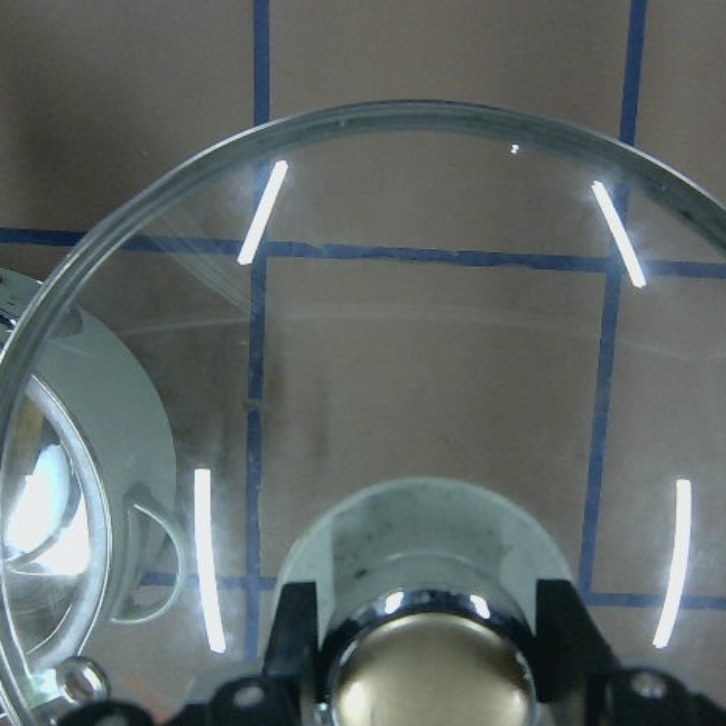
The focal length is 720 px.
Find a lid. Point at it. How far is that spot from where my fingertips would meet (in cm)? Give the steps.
Where the fingertips would meet: at (425, 620), depth ≈ 16.0 cm
Lid: at (488, 304), depth ≈ 48.2 cm
Ahead = object depth − fingertip depth = 48.2 − 16.0 = 32.2 cm
Right of the fingertips ≈ 6.5 cm
Down from the fingertips ≈ -9.5 cm
Distance = √(ahead² + right² + down²) = √(32.2² + 6.5² + (-9.5)²) = 34.2 cm
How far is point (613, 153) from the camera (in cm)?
17.6
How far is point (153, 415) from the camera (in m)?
0.41
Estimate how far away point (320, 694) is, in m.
0.14
